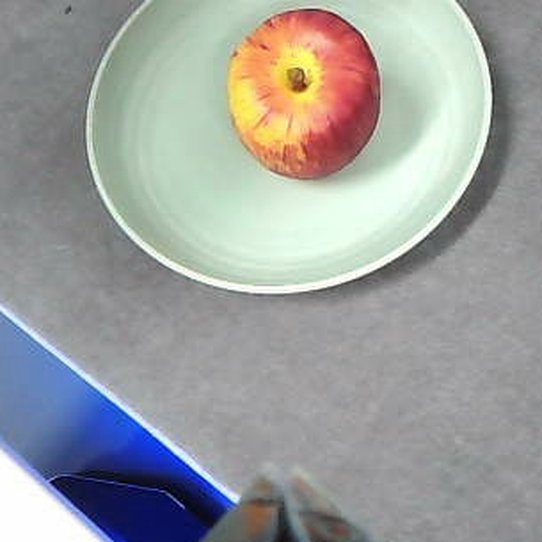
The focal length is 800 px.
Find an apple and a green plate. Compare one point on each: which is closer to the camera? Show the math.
Apple: pixel (302, 79), depth ≈ 35.5 cm
Green plate: pixel (240, 226), depth ≈ 40.3 cm
Depths: 35.5 < 40.3
Answer: apple
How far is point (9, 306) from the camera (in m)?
0.41
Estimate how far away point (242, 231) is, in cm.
40.1
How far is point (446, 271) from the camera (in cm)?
38.3
